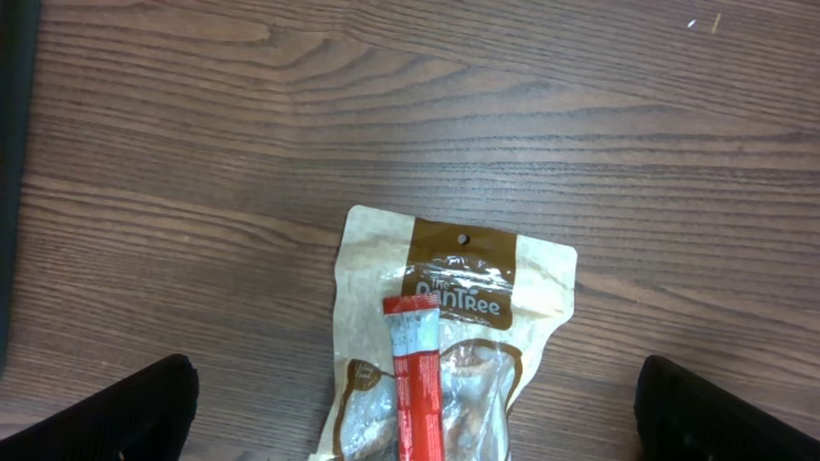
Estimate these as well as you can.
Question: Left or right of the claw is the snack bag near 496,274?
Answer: Right, that's it.

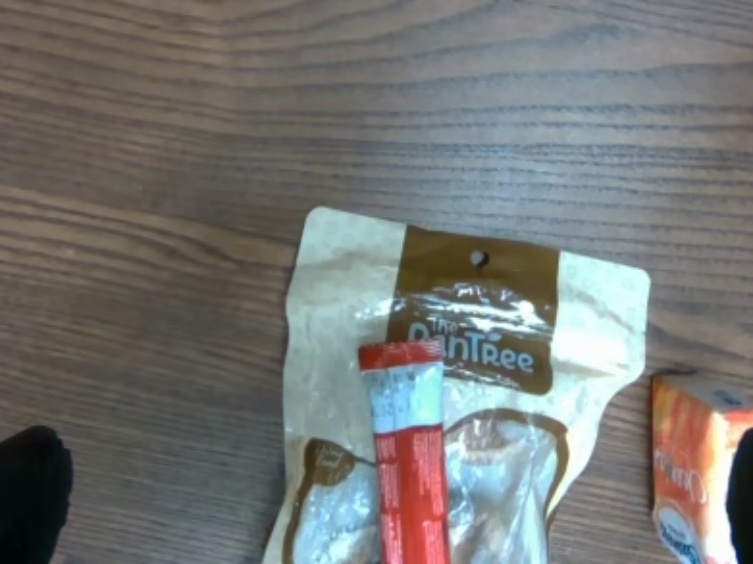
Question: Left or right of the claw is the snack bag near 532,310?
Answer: Right, that's it.

